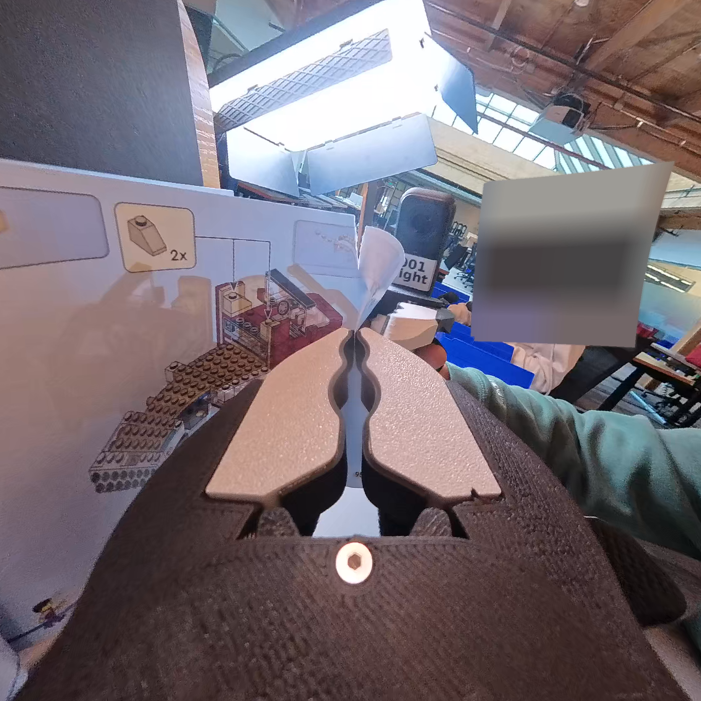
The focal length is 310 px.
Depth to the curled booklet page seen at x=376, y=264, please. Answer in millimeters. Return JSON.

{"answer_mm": 148}

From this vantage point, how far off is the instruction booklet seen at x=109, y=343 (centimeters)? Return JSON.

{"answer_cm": 9.7}

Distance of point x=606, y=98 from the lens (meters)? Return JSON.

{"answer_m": 3.878}

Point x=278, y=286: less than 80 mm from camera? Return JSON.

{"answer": false}

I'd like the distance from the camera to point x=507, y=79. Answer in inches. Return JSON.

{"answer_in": 161.1}

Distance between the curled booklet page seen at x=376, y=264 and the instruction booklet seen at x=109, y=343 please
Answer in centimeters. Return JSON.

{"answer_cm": 10.9}

